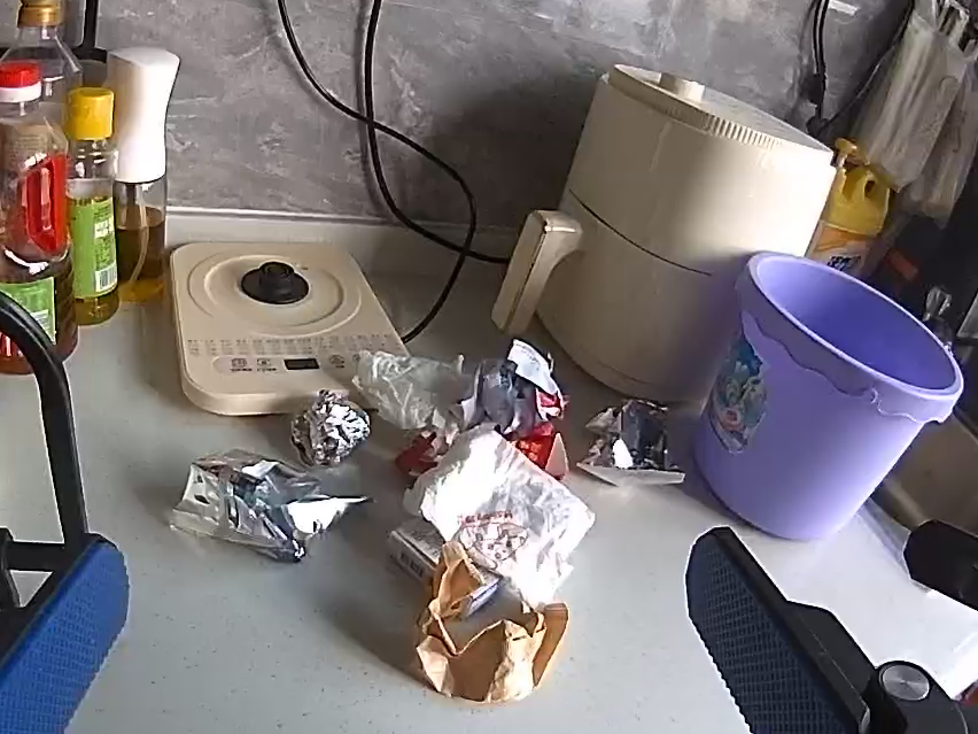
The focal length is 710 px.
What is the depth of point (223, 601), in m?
0.352
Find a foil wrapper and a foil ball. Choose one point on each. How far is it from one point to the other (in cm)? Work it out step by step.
Foil wrapper: at (256, 499), depth ≈ 36.9 cm
Foil ball: at (331, 427), depth ≈ 44.0 cm
Difference in the image plane ≈ 4.6 cm
Depth difference = 44.0 - 36.9 = 7.1 cm
Straight-line distance = sqrt(difference in the image plane^2 + depth difference^2) = sqrt(4.6^2 + 7.1^2) = 8.5 cm
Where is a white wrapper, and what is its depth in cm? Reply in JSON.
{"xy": [503, 514], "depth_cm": 39.6}
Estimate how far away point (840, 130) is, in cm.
75.7
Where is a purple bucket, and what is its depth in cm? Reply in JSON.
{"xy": [819, 399], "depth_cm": 39.9}
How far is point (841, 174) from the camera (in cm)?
73.3
